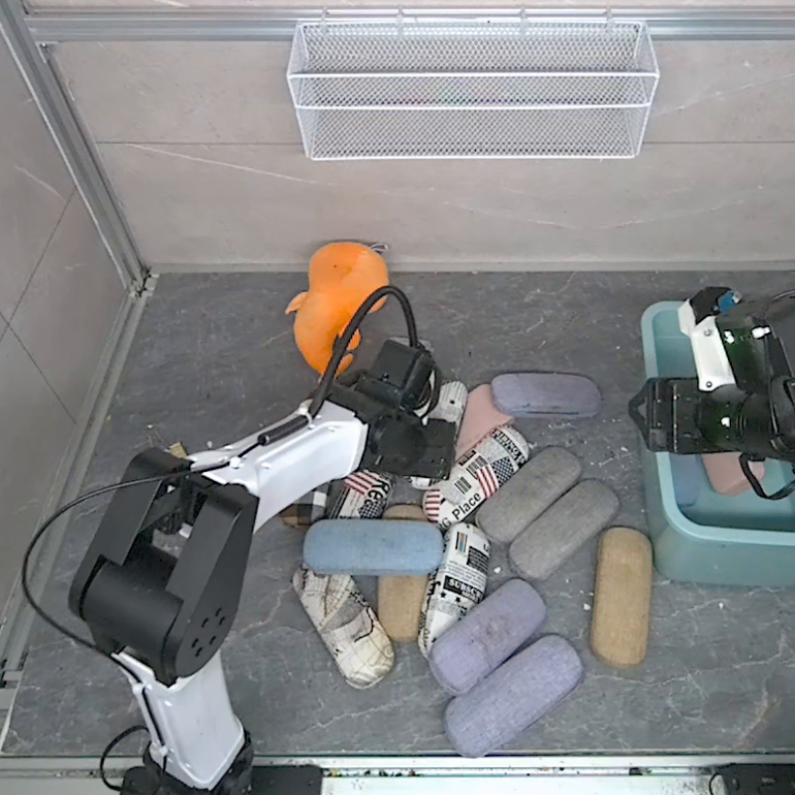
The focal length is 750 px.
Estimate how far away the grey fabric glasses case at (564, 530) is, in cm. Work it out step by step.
Real size ≈ 16.2 cm
Opposite edges: (517, 571), (612, 488)
Apparent size = √((612 − 517)² + (571 − 488)²) = 126 px
Distance from the camera = focal length × real size / apparent size = 750 × 16.2 / 126 = 96.4 cm
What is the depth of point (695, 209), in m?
1.190
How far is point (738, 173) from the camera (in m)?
1.127
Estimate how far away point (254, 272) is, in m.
1.236
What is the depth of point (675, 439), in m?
0.653
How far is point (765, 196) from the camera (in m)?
1.168
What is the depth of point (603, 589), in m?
0.864
